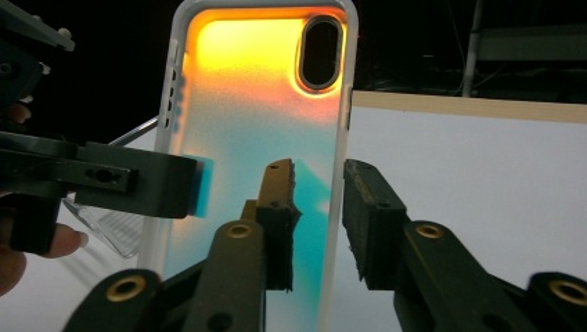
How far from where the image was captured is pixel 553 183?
265 millimetres

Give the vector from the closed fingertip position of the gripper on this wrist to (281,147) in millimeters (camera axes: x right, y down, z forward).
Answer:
(-14, -14, 14)

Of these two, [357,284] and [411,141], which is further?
[411,141]

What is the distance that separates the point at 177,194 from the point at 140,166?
0.017 meters

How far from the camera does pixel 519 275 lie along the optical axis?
0.207 m

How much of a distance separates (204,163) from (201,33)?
2.34 inches

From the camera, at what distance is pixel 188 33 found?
13.4 centimetres

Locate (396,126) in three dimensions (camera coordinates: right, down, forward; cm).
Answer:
(13.4, -5.0, 39.0)

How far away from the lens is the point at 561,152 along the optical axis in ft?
0.961

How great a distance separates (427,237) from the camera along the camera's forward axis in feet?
0.221

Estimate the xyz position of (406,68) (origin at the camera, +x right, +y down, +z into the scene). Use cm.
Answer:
(68.0, -58.2, 179.9)

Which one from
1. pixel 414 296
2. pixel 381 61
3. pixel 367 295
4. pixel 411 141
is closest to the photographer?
pixel 414 296

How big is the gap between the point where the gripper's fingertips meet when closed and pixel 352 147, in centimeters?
27.1

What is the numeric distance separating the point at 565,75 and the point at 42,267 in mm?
2319

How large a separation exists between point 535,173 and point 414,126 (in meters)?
0.139

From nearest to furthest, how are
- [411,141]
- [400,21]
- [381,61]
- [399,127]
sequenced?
[411,141] < [399,127] < [400,21] < [381,61]

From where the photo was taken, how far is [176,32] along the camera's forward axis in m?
0.132

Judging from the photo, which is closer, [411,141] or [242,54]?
[242,54]

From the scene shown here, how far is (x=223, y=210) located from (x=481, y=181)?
26.1cm

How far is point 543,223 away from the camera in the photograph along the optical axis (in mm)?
236

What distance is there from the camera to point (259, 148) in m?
0.127

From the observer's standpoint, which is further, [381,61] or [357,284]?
[381,61]

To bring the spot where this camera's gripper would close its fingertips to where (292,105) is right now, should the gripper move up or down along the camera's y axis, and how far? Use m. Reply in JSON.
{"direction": "up", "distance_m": 0.032}

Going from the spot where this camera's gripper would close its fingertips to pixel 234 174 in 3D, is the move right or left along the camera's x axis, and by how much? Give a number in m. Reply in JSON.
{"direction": "left", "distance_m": 0.033}

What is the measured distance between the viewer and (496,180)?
28.1cm

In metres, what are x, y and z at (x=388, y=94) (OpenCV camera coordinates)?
(0.161, -0.120, 0.508)
